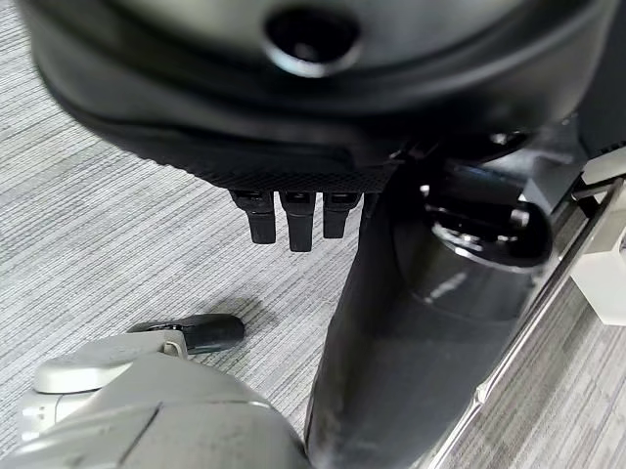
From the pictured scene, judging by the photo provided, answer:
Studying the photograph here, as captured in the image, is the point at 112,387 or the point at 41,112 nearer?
the point at 112,387

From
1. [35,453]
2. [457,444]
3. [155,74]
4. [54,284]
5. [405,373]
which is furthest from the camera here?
[457,444]

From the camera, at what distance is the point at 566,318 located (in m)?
0.877

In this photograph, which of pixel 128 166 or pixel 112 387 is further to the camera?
pixel 128 166

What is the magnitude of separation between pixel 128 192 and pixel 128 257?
123mm

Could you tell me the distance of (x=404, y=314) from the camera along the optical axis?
0.209 feet

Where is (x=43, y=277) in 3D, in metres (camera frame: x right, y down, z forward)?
(-0.483, 0.052, 0.502)

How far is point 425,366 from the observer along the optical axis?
0.219ft

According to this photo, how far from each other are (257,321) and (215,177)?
56.5cm

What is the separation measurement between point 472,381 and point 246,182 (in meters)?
0.077

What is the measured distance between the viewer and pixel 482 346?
6.3 centimetres

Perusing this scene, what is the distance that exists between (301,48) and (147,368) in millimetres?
183

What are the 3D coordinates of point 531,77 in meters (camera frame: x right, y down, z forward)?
(0.033, -0.027, 0.048)

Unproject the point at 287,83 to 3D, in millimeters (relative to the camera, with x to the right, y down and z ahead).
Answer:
(-7, -27, 48)

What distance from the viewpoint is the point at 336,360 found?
0.084 m

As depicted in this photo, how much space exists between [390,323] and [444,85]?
4.7 centimetres

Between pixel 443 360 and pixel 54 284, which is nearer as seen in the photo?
pixel 443 360

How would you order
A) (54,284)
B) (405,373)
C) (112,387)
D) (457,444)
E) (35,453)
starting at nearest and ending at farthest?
(405,373), (35,453), (112,387), (54,284), (457,444)

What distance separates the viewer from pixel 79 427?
0.117 metres

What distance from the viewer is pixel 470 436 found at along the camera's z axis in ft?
2.358

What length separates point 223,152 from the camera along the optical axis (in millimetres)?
63

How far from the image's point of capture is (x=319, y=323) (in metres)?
0.650

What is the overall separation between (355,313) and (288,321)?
57.6 centimetres
